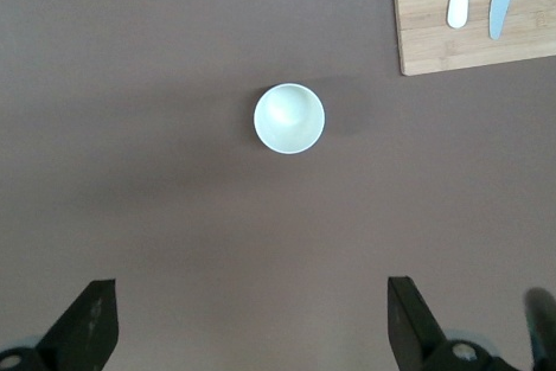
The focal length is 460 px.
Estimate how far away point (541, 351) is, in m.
0.118
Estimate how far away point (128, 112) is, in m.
0.574
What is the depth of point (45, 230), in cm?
60.4
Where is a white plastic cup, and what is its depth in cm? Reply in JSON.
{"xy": [288, 115], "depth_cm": 56.9}
